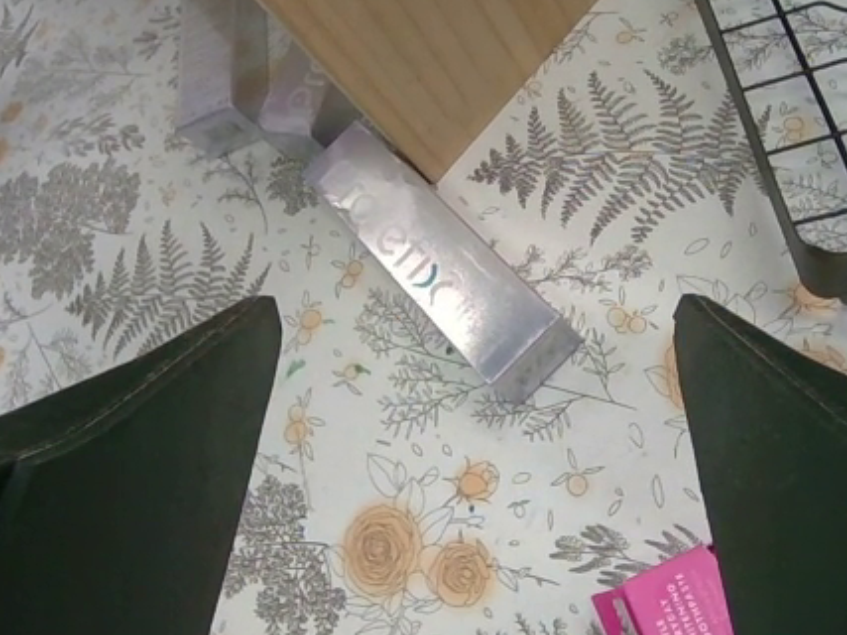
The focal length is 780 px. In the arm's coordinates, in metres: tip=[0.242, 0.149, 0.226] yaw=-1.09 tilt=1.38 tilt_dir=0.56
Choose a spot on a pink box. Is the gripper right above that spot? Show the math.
Pink box: at (667, 626)
Spot straight below the gripper: (672, 485)
Offset right in the picture ≈ -0.001 m
Offset up in the picture ≈ -0.052 m
Picture right, in the arm's axes = (cos(yaw), sin(yaw)) = (cos(-1.09), sin(-1.09)) = (0.462, -0.887)
Picture up, in the arm's axes = (-sin(yaw), cos(yaw)) = (0.887, 0.462)
Move = offset right · picture right + offset up · picture up = -0.001 · (0.462, -0.887) + (-0.052) · (0.887, 0.462) = (-0.047, -0.023) m
New position = tip + move = (0.242, 0.149) + (-0.047, -0.023) = (0.195, 0.126) m
Distance to move = √((-0.047)² + (-0.023)²) = 0.052 m
Lined up (within 0.02 m)? 0.052 ≥ 0.02, so no
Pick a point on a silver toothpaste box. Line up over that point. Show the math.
Silver toothpaste box: at (477, 302)
Spot straight below the gripper: (672, 485)
Offset right in the picture ≈ -0.072 m
Offset up in the picture ≈ 0.077 m
Picture right, in the arm's axes = (cos(yaw), sin(yaw)) = (cos(-1.09), sin(-1.09)) = (0.462, -0.887)
Picture up, in the arm's axes = (-sin(yaw), cos(yaw)) = (0.887, 0.462)
Move = offset right · picture right + offset up · picture up = -0.072 · (0.462, -0.887) + 0.077 · (0.887, 0.462) = (0.035, 0.099) m
New position = tip + move = (0.242, 0.149) + (0.035, 0.099) = (0.277, 0.248) m
Distance to move = √(0.035² + 0.099²) = 0.105 m
Lined up to begin with (within 0.02 m)? 0.105 ≥ 0.02, so no
